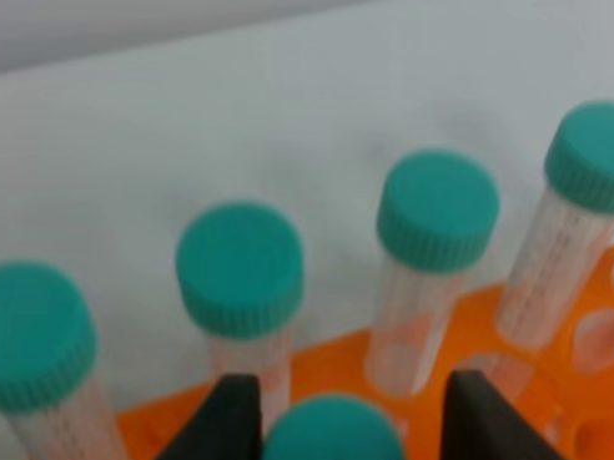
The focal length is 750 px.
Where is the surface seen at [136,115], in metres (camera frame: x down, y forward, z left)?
(-0.044, 0.293, 0.065)

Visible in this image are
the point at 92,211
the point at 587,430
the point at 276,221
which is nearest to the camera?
the point at 276,221

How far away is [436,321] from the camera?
0.471 ft

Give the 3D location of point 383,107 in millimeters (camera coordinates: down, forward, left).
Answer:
(-48, 299, -30)

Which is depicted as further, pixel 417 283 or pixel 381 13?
pixel 381 13

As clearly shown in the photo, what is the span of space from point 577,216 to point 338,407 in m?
0.060

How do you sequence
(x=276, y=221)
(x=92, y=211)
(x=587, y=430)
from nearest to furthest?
(x=276, y=221)
(x=587, y=430)
(x=92, y=211)

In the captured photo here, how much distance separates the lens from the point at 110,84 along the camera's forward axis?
0.989ft

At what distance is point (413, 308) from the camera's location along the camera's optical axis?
138 mm

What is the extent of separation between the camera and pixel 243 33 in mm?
321

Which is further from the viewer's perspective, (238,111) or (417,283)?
(238,111)

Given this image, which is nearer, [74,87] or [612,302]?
[612,302]

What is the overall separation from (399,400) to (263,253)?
0.068 metres

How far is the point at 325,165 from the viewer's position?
280mm

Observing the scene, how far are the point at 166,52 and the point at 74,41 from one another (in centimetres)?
3.6

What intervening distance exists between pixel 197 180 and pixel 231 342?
6.28 inches

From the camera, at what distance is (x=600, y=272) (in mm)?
185

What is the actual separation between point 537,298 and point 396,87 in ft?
0.534

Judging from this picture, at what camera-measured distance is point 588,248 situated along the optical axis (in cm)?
14.3

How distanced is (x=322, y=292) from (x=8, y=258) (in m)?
0.103

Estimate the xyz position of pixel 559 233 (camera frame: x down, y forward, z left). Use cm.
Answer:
(0.1, 14.2, -4.8)

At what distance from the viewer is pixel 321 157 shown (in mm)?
283

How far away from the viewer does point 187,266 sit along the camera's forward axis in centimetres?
11.4
